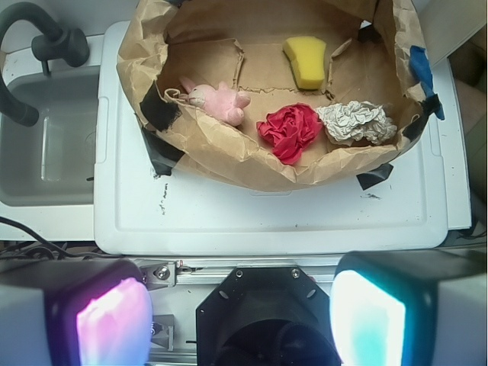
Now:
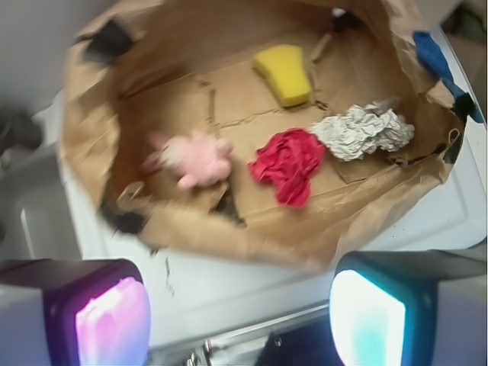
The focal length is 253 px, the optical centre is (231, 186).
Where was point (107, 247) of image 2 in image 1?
[119, 160]
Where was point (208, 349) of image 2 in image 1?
[178, 266]
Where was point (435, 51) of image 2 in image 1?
[424, 64]
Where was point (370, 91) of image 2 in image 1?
[373, 96]
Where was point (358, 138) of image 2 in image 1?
[350, 123]
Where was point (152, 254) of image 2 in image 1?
[154, 177]
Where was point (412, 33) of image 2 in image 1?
[411, 46]
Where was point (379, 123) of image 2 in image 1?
[369, 115]
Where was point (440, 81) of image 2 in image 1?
[419, 84]
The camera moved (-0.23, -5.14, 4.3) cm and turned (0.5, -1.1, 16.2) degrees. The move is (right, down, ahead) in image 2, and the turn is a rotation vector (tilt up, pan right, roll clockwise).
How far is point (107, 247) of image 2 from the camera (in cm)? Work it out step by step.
Same point in image 1: (119, 160)
Lens distortion: small
With the camera's turn undone = (119, 160) rotated by (-0.5, 1.1, -16.2) degrees = (122, 194)
Shift in y = 194 − 247 = -53 px
Pixels from centre = 194 − 186 = 8 px
Depth = (focal length × move down − pixels from centre × move ahead) ÷ shift = (253 × (-5.14) − 8 × 4.3) ÷ (-53) = (-1300.42 − 34.4) ÷ (-53) = -1334.82 ÷ (-53) = 25.2 cm
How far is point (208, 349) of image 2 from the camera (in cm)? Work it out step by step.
Same point in image 1: (178, 266)
Lens distortion: too large to triangulate
Depth by eye ≈ 23.6 cm
